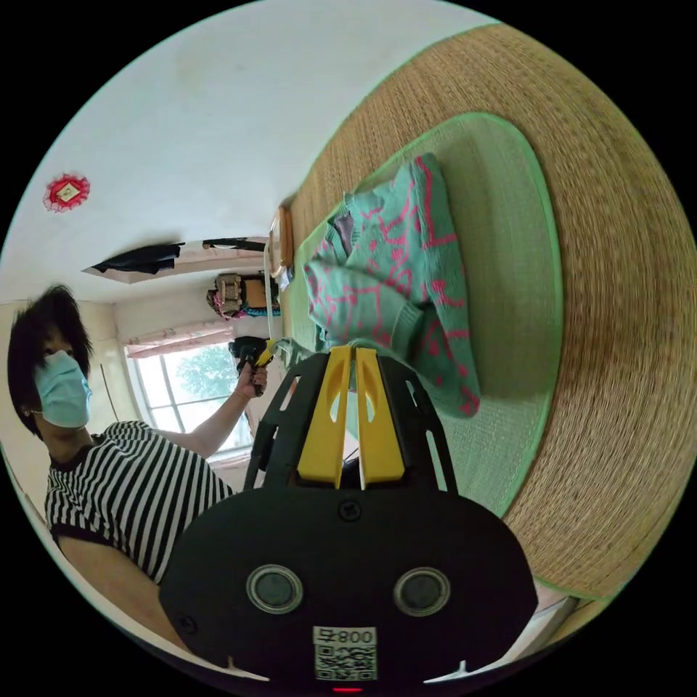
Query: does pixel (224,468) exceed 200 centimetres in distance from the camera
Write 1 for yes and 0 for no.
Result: 1
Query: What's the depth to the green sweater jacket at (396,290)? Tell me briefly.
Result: Around 33.8 centimetres.
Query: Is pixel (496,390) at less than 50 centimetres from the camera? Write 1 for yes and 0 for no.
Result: 1
